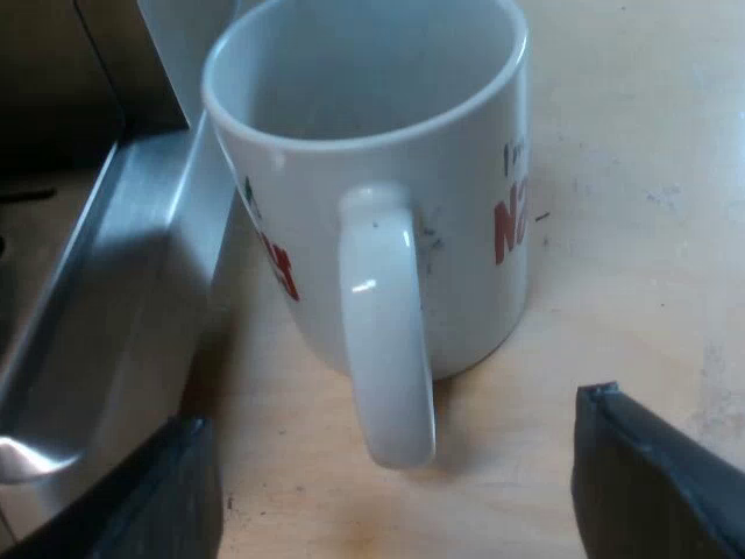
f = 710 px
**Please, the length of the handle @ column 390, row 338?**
6.6 cm.

